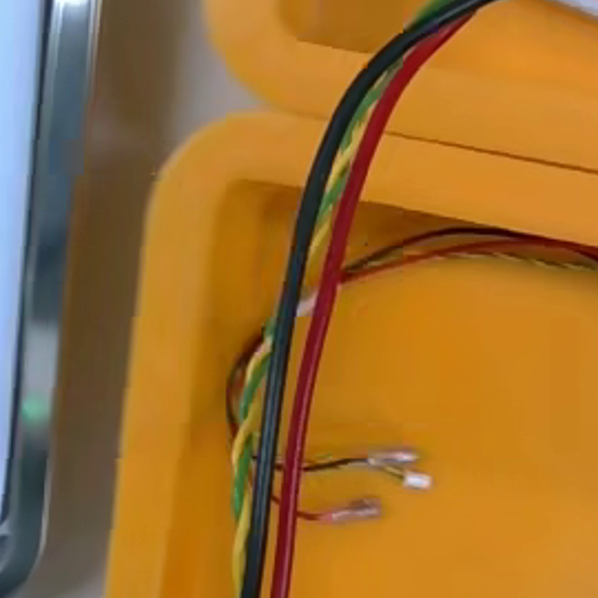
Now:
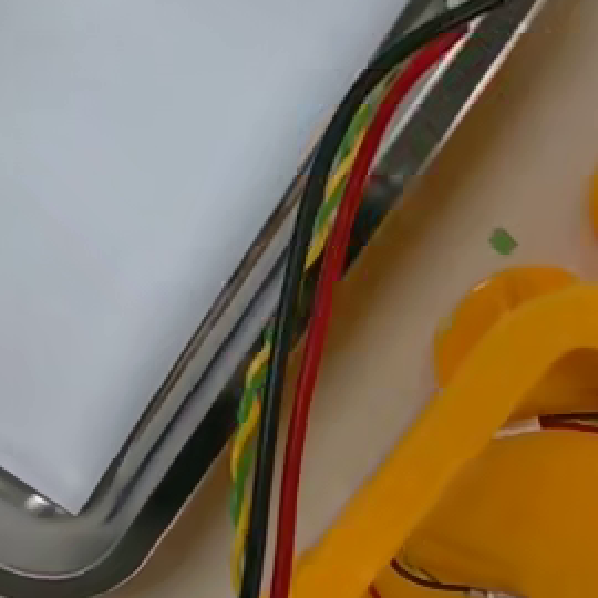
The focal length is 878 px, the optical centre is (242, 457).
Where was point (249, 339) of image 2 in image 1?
[31, 311]
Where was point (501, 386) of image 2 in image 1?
[183, 249]
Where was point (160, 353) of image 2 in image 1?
out of view
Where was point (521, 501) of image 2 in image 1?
[362, 360]
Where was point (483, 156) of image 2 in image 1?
[176, 72]
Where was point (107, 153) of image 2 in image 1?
out of view
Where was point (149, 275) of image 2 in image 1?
out of view
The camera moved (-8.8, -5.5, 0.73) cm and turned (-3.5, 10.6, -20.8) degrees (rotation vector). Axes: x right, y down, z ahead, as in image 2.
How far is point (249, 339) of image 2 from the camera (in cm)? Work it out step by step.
In image 1: (31, 311)
Lens distortion: small
Corrected for the turn = (31, 311) rotated by (3.5, -10.6, 20.8) degrees = (-69, 145)
Disparity in x = -69 − 249 = -318 px
Pixels from centre = -69 − 242 = -311 px
Depth = (focal length × move right − pixels from centre × move ahead) ÷ disparity = (878 × (-8.8) − (-311) × 0.73) ÷ (-318) = (-7726.4 − (-227.03)) ÷ (-318) = -7499.37 ÷ (-318) = 23.6 cm
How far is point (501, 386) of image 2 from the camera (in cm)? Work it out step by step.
In image 1: (183, 249)
Lens distortion: small
Corrected for the turn = (183, 249) rotated by (3.5, -10.6, 20.8) degrees = (109, 150)
Disparity in x = 109 − 501 = -392 px
Pixels from centre = 109 − 242 = -133 px
Depth = (focal length × move right − pixels from centre × move ahead) ÷ disparity = (878 × (-8.8) − (-133) × 0.73) ÷ (-392) = (-7726.4 − (-97.09)) ÷ (-392) = -7629.31 ÷ (-392) = 19.5 cm
